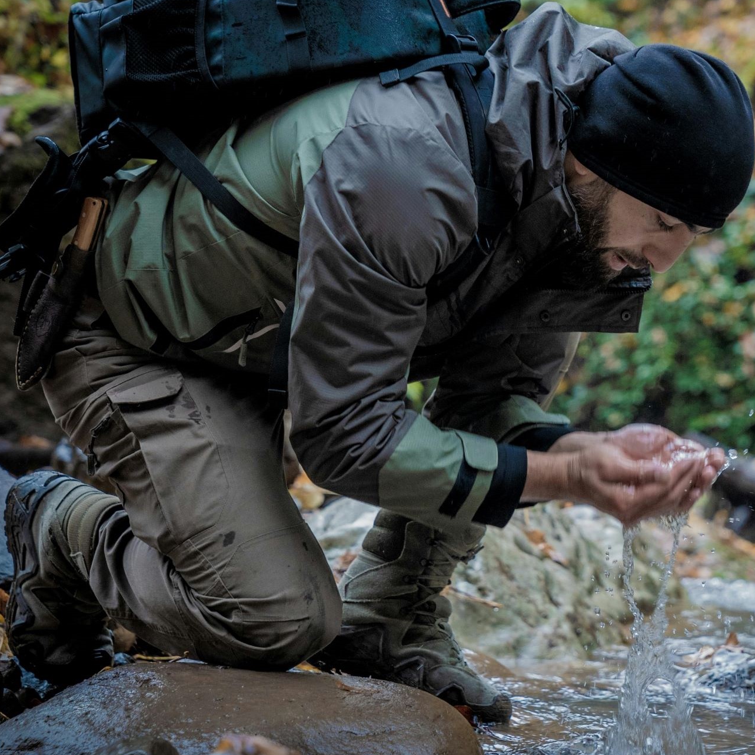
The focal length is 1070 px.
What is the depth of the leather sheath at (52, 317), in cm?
286.7
